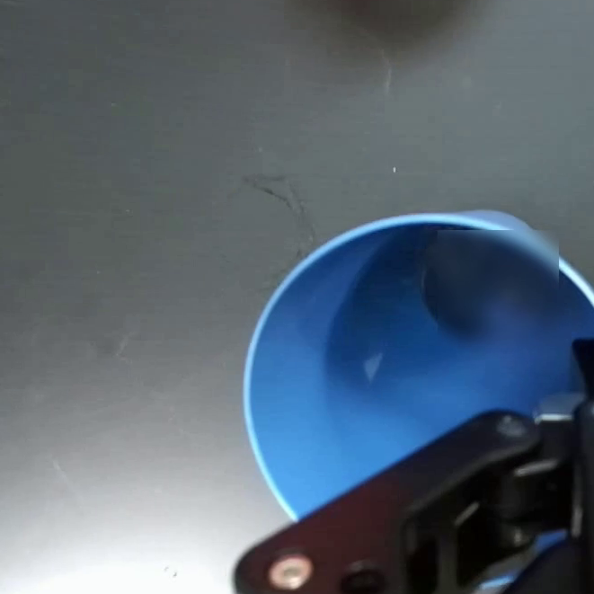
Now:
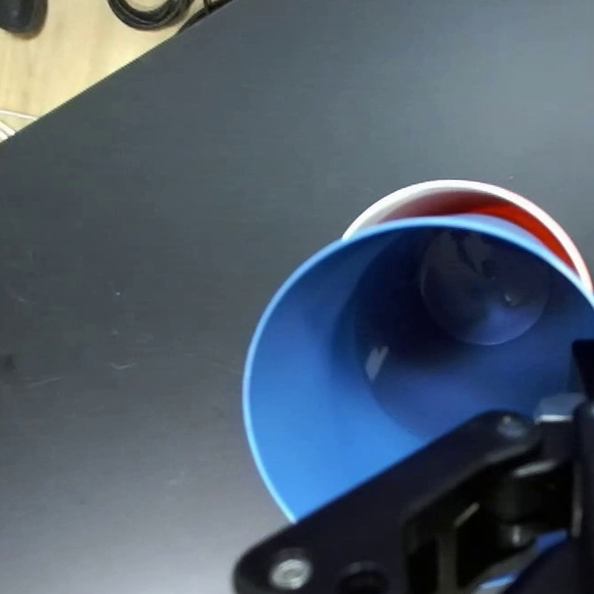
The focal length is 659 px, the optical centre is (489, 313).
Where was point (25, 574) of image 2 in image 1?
out of view
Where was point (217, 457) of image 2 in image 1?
[12, 125]
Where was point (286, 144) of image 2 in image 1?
out of view
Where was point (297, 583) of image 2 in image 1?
on the gripper
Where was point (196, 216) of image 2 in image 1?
out of view
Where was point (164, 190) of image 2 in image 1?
out of view
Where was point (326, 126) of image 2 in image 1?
out of view
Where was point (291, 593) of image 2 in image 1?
on the gripper
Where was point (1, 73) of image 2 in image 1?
out of view
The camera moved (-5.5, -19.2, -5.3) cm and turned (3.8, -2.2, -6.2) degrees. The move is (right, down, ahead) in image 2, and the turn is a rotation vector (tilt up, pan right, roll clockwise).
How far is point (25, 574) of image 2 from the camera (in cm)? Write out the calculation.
In image 1: out of view, so can't triangulate
Estimated depth: about 45.1 cm
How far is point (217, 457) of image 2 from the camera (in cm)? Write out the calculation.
In image 1: (12, 125)
Lens distortion: small
Without the rotation = (12, 125) rotated by (-3.8, 2.2, 6.2) degrees = (77, 129)
Disparity in y = 129 - 457 = -328 px
Pixels from centre = 129 - 313 = -184 px
Depth = (focal length * move down - pixels from centre * move ahead) / disparity = (659 * (-19.2) - (-184) * (-5.3)) / (-328) = (-12652.8 - 975.2) / (-328) = -13628 / (-328) = 41.5 cm
